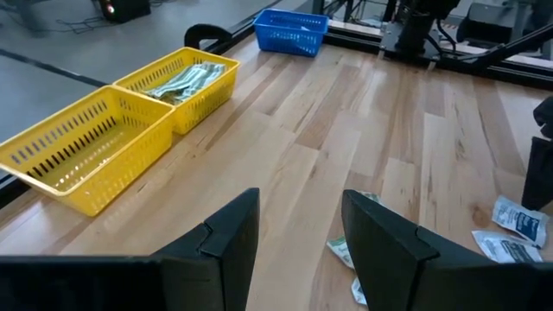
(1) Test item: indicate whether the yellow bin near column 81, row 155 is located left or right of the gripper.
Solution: For the yellow bin near column 81, row 155, it's left.
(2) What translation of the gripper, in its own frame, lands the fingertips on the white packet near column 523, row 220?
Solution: It's 26.4 centimeters to the right, 11.7 centimeters down and 17.3 centimeters forward in the gripper's frame.
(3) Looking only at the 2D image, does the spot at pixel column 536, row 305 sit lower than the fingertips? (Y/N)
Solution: Y.
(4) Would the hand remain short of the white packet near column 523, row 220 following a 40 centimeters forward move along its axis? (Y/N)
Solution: N
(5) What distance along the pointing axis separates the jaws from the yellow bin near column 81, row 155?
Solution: About 22.9 centimeters.
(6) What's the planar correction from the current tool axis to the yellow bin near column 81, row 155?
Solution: In the tool frame, pointing the fingers straight at the yellow bin near column 81, row 155 calls for a shift of 25.6 centimeters to the left and 5.9 centimeters down.
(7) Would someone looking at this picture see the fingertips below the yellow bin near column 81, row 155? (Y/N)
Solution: Y.
